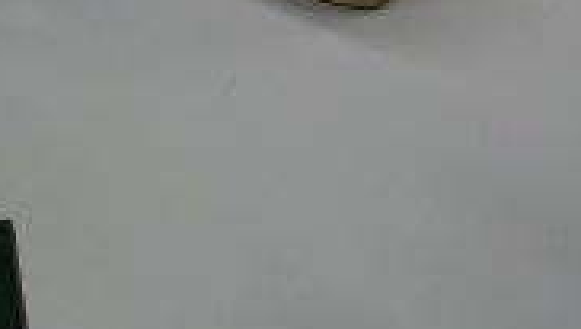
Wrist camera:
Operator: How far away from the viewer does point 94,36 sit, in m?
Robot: 0.302 m.
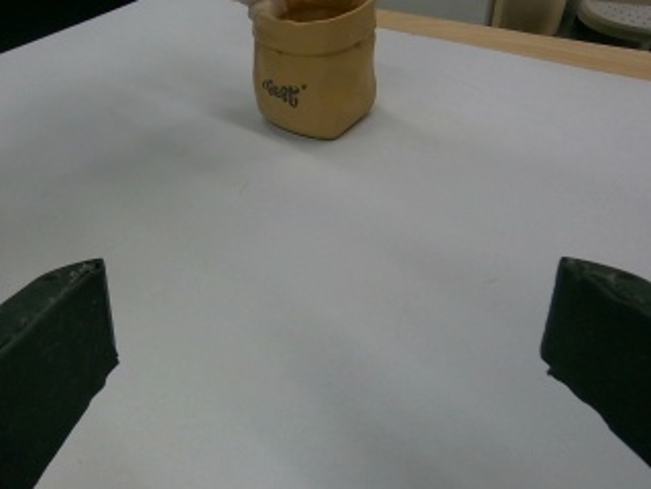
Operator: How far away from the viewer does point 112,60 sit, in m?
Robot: 0.441 m.
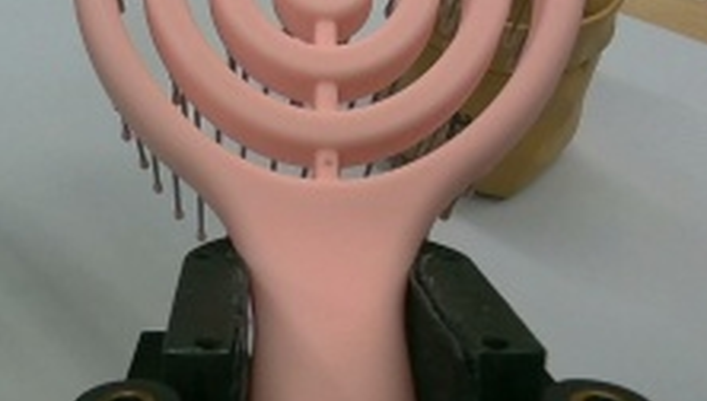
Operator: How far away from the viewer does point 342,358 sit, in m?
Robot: 0.089 m.
